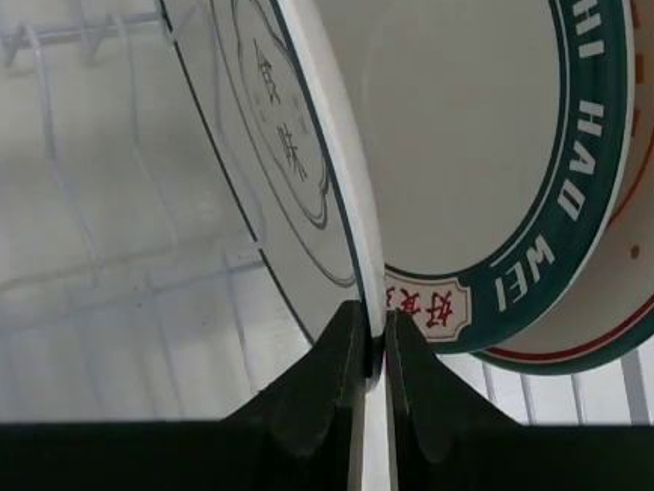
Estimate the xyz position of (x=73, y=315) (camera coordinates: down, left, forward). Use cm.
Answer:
(3.0, 10.9, 26.6)

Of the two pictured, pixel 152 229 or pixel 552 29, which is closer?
pixel 552 29

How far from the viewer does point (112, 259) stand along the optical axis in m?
0.268

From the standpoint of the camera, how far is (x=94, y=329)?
26.8 centimetres

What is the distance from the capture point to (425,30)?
0.194 meters

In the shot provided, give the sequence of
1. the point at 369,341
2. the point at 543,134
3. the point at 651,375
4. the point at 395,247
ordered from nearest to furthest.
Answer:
the point at 369,341 < the point at 543,134 < the point at 395,247 < the point at 651,375

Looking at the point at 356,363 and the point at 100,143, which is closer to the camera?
the point at 356,363

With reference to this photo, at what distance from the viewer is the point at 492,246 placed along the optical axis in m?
0.184

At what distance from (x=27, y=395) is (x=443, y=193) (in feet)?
0.642

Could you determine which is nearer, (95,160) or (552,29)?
(552,29)

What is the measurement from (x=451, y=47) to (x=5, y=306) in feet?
0.685

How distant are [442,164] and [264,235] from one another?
7.0 cm

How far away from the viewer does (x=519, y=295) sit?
0.174 m

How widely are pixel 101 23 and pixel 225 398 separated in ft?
0.576

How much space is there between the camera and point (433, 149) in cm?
20.2

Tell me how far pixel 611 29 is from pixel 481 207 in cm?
6.8

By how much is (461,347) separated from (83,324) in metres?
0.166

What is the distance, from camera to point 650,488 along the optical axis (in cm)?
3.1

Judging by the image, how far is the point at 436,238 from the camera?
0.206 meters

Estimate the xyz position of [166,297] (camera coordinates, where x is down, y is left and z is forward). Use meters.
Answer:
(0.023, 0.072, 0.275)

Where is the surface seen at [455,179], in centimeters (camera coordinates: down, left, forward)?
(-2.2, -4.3, 19.4)

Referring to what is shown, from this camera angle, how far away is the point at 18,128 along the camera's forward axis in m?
0.257

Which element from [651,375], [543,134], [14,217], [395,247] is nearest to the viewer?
[543,134]
